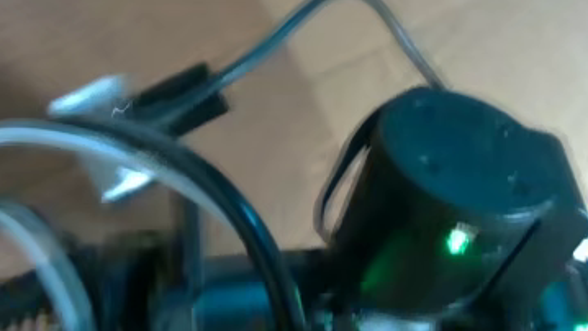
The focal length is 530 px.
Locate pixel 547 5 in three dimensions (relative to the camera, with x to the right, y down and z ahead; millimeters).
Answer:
(354, -223, 729)

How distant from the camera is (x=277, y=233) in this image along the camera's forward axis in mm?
653

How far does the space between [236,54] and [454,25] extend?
1.061 ft

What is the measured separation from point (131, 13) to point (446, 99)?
468 mm

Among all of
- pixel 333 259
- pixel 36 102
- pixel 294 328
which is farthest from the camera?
pixel 36 102

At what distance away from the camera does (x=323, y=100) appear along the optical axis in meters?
0.890

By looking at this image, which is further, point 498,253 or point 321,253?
point 321,253

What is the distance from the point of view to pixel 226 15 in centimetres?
72.9

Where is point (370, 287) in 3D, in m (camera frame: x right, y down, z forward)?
(0.026, 0.042, 0.183)

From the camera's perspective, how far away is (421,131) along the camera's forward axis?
15.9 centimetres

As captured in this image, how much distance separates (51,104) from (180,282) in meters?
0.323

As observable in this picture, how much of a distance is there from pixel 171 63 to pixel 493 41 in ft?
1.533

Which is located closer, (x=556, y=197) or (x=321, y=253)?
(x=556, y=197)

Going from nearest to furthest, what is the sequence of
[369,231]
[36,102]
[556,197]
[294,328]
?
[294,328], [556,197], [369,231], [36,102]

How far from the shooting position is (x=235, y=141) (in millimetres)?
639

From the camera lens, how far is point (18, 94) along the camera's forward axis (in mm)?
412

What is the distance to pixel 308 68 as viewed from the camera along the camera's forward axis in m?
0.869

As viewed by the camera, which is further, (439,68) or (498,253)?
(439,68)

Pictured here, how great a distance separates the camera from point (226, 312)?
0.540 ft

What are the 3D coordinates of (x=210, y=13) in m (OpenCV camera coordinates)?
(-0.108, -0.197, 0.691)

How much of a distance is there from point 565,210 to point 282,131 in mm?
608

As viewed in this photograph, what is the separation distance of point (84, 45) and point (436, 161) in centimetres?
42.0

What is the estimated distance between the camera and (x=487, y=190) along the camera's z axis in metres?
0.147
